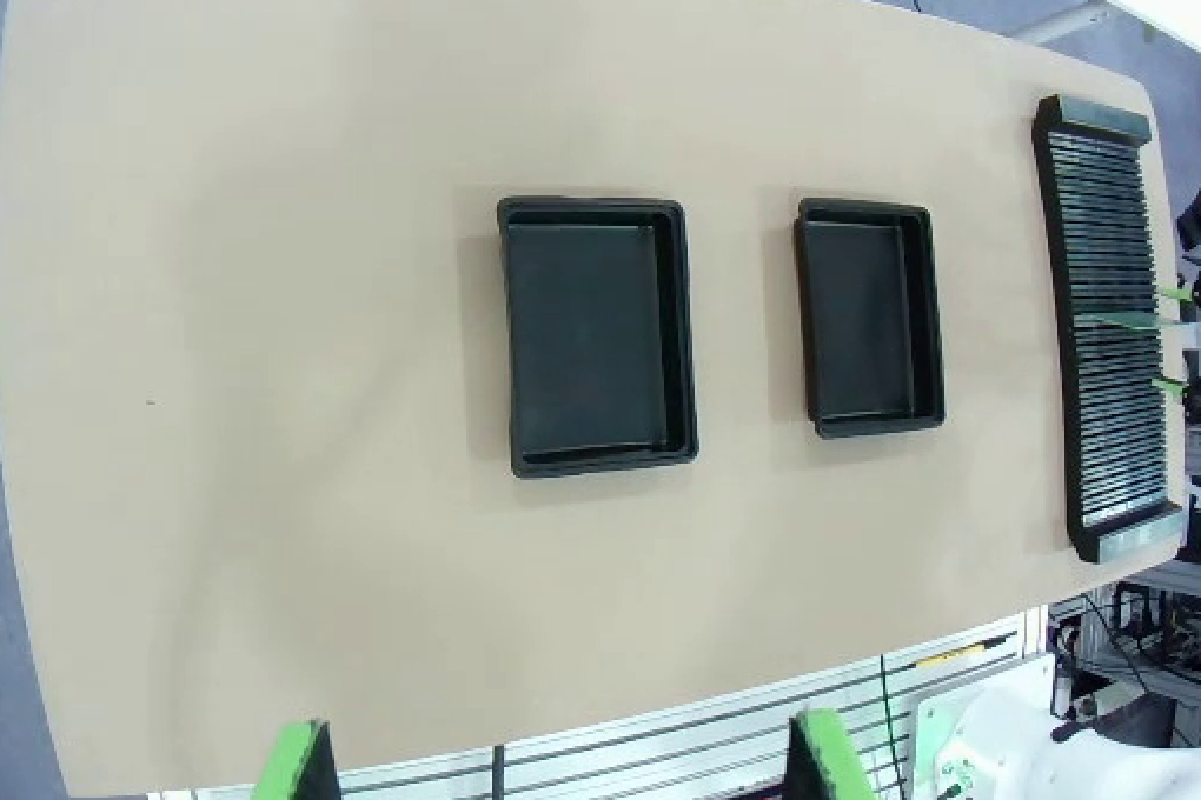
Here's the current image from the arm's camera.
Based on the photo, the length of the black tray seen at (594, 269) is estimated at 19cm.
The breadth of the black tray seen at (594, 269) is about 13cm.
